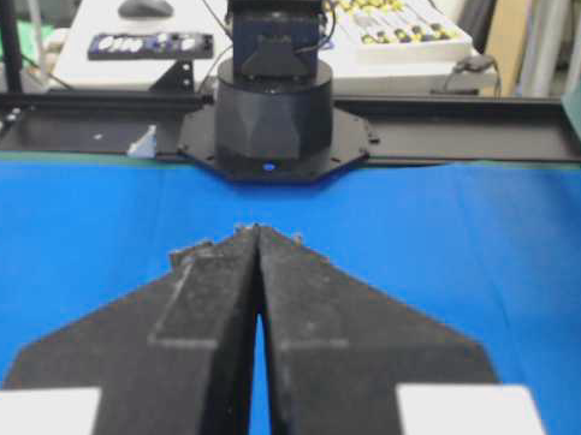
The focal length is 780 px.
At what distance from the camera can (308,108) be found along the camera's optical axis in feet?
2.548

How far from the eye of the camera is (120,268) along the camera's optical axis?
0.653 meters

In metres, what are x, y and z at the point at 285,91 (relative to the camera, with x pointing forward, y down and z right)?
(0.759, -0.122, -0.005)

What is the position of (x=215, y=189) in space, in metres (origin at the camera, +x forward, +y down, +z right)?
(0.776, -0.028, -0.074)

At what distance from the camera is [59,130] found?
897 millimetres

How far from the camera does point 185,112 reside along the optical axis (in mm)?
950

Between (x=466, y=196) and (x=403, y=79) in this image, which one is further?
(x=403, y=79)

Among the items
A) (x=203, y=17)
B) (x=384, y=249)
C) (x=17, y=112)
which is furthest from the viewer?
(x=203, y=17)

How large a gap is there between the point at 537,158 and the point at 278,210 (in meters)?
0.308

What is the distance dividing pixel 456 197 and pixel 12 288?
0.424 meters

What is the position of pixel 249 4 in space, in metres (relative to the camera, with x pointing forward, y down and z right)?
(0.730, -0.199, -0.038)

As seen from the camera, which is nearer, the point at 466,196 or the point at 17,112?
the point at 466,196

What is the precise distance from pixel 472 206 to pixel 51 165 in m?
0.430

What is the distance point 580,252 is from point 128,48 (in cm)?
75.2

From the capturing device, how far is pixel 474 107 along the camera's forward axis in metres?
0.958

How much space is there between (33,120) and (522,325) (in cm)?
60.8

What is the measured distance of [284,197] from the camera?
76.6 cm

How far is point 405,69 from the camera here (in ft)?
3.601

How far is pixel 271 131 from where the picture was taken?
78.0 centimetres

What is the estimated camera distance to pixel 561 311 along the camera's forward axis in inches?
24.65

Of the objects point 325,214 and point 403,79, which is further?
point 403,79

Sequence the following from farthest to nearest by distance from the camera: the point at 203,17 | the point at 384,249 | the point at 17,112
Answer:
the point at 203,17 → the point at 17,112 → the point at 384,249

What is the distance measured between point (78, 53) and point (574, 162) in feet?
2.419
